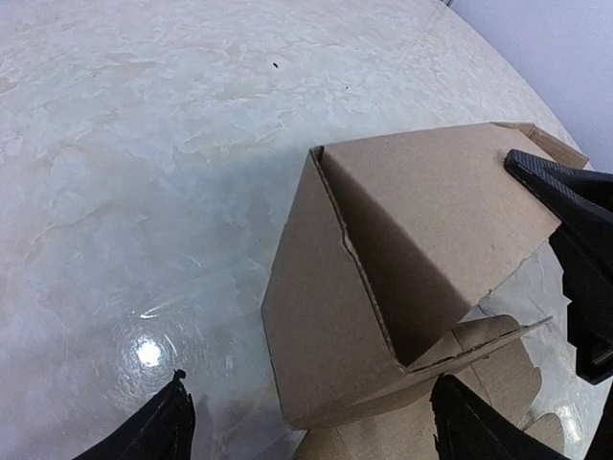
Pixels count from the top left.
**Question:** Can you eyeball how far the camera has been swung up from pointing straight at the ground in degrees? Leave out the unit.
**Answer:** 34

